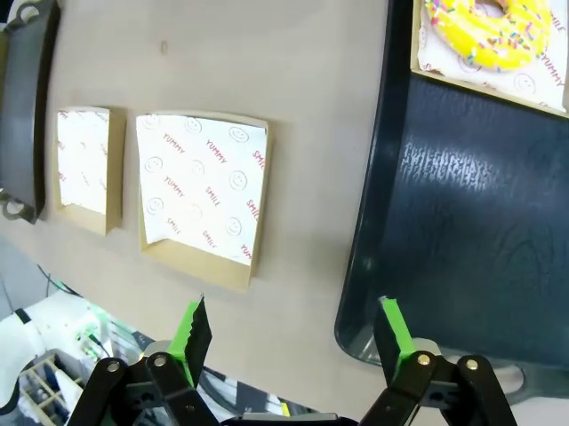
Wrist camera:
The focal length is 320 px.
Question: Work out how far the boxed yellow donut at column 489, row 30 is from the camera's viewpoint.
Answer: 14.9 centimeters

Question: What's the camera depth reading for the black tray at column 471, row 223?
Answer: 21.4 centimeters

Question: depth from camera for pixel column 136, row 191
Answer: 33.3 centimeters

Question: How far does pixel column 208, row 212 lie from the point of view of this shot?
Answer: 29.9 centimeters

